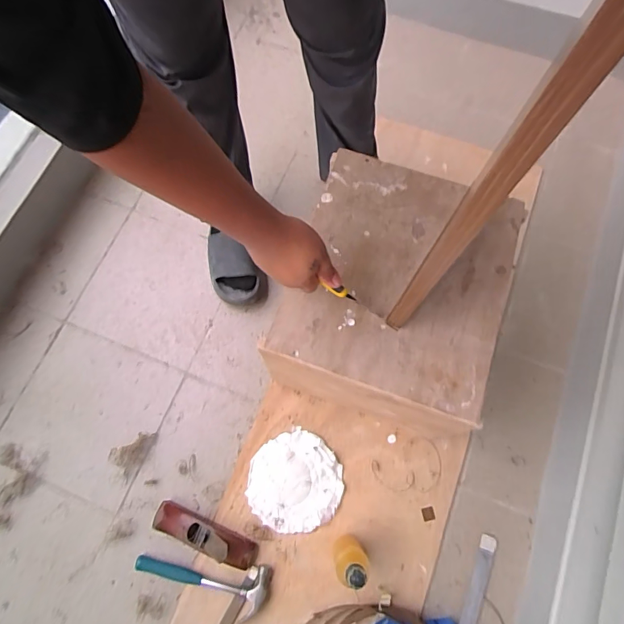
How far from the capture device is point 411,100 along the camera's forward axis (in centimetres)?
108.7

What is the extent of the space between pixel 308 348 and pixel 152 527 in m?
0.485

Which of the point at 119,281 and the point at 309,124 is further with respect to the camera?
the point at 309,124

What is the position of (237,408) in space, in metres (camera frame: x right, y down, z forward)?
(-0.151, 0.196, 0.860)

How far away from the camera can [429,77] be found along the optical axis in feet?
3.583

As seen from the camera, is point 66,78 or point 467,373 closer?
point 66,78

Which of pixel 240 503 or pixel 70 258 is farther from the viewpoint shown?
pixel 70 258

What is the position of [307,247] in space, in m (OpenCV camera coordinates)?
(-0.006, -0.075, 0.490)

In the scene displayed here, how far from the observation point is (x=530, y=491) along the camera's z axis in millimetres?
796

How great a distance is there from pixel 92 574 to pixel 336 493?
46.6cm

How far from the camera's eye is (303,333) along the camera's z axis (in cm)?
58.8

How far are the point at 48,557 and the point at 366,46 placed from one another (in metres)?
1.032

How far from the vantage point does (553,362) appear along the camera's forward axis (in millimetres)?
868

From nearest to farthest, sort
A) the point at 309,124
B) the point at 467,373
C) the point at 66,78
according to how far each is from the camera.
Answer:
1. the point at 66,78
2. the point at 467,373
3. the point at 309,124

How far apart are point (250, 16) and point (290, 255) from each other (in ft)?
3.280

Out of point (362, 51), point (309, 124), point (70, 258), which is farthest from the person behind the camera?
point (309, 124)

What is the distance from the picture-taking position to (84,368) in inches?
34.04

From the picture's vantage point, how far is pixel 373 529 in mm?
791

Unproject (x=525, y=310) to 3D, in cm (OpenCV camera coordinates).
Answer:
(47.3, -0.3, 93.3)

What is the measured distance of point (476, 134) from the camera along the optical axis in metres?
1.059

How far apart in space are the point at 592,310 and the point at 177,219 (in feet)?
2.992

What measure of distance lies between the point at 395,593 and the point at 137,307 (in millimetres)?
752

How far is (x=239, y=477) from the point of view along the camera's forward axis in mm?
817
